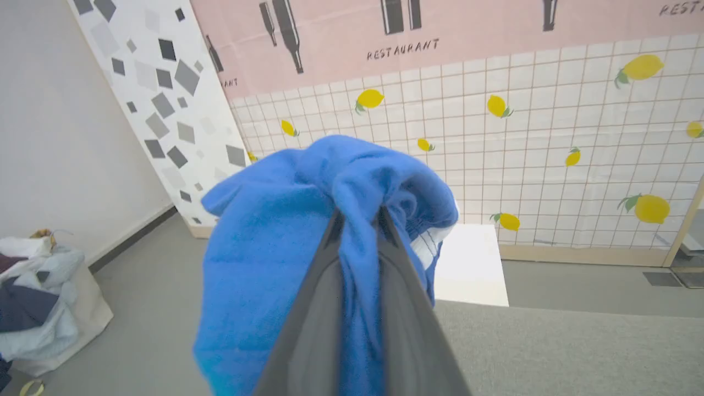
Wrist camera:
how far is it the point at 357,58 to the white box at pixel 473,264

My estimate is 615 millimeters.

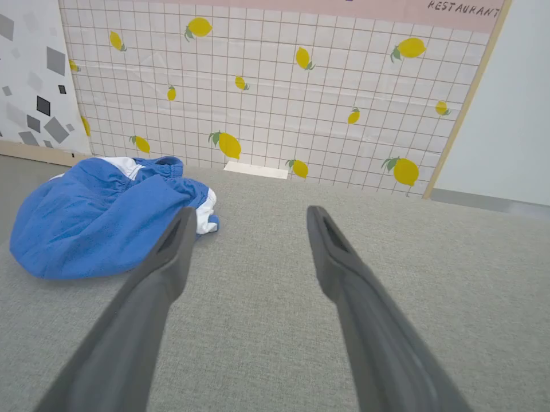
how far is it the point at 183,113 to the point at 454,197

My estimate is 1075 millimeters.

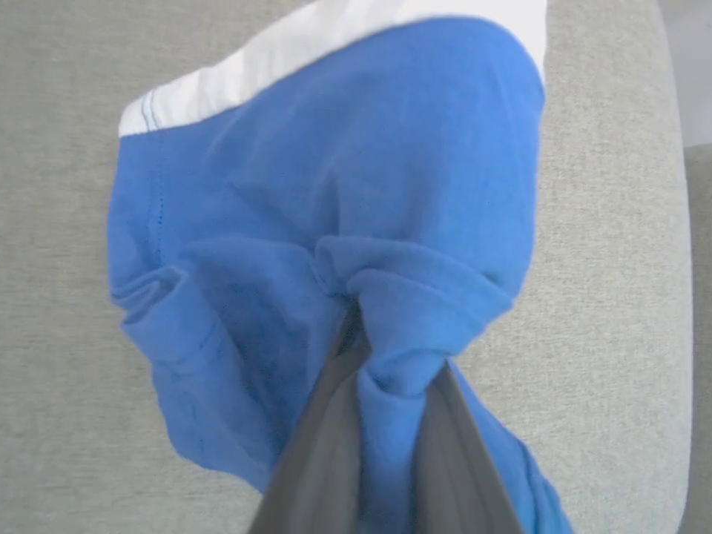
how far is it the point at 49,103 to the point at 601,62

My estimate is 283 millimeters.

